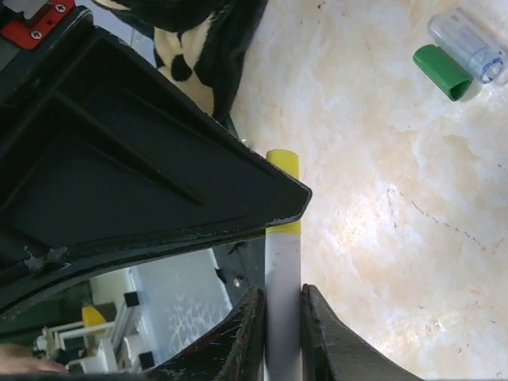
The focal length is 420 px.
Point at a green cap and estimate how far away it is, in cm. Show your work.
Position in the image: (442, 69)
Opposite edges: (421, 48), (464, 91)
Size in the image = sqrt((464 - 421)**2 + (91 - 48)**2) = 61 px
Real size ~ 3.0 cm
Depth = focal length * real size / size in the image = 420 * 3.0 / 61 = 20.7 cm
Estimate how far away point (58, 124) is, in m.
0.115
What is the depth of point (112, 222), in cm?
12.0
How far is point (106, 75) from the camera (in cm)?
12.3
